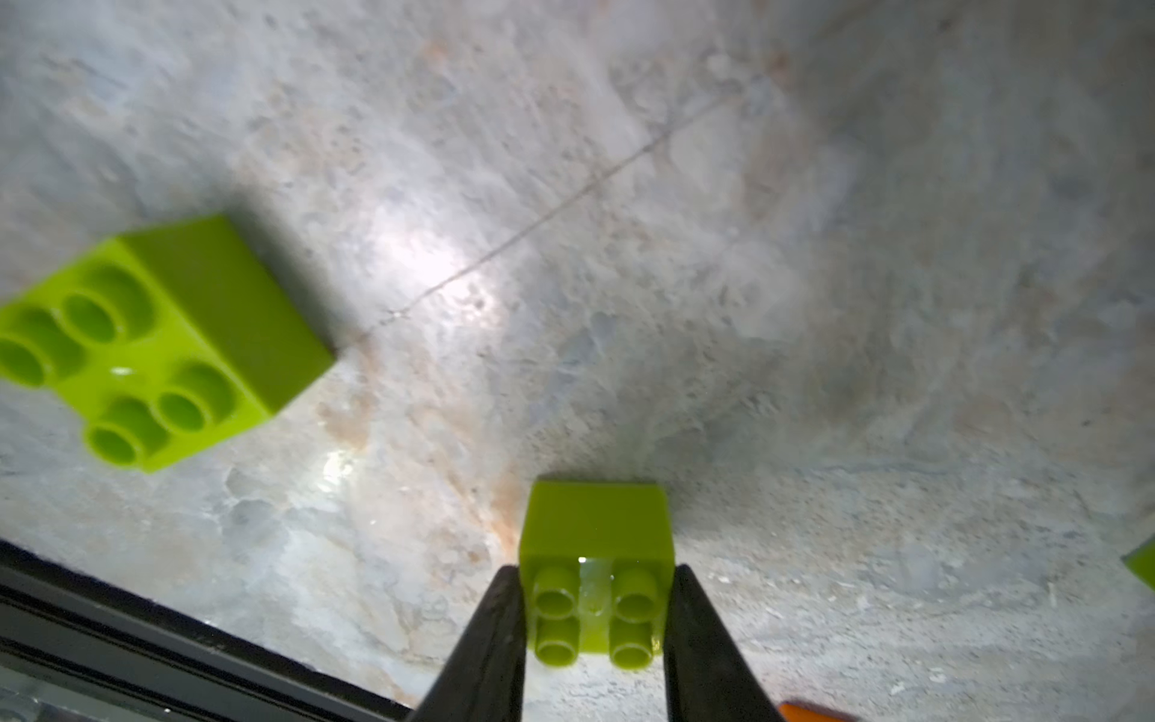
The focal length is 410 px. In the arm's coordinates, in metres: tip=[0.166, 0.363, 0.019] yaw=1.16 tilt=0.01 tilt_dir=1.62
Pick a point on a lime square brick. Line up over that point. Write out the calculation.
Lime square brick: at (597, 524)
Spot straight below the gripper: (591, 588)
Error right in the picture ≈ 0.001 m
Error up in the picture ≈ 0.019 m
Picture right, in the arm's axes = (cos(yaw), sin(yaw)) = (cos(1.16), sin(1.16)) = (0.399, 0.917)
Picture up, in the arm's axes = (-sin(yaw), cos(yaw)) = (-0.917, 0.399)
Move = error right * picture right + error up * picture up = 0.001 * (0.399, 0.917) + 0.019 * (-0.917, 0.399) = (-0.017, 0.008) m
New position = tip + move = (0.166, 0.363) + (-0.017, 0.008) = (0.149, 0.371) m
Distance to move = sqrt((-0.017)^2 + 0.008^2) = 0.019 m
Lined up before moving (within 0.02 m)? 0.019 < 0.02, so yes
